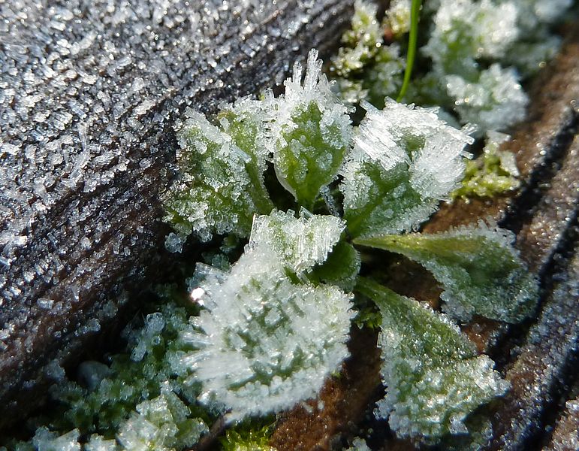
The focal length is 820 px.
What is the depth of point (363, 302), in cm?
9.4
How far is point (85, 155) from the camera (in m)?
0.088
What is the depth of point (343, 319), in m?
0.082
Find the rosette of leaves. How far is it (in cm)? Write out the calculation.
Position in the image: (321, 262)
Edge pixels: (315, 395), (387, 100)
Span in pixels = sqrt((387 - 315)^2 + (395 - 100)^2) = 304 px
Actual span ≈ 3.2 cm
Depth = focal length * actual span / span in pixels = 820 * 3.2 / 304 = 8.6 cm
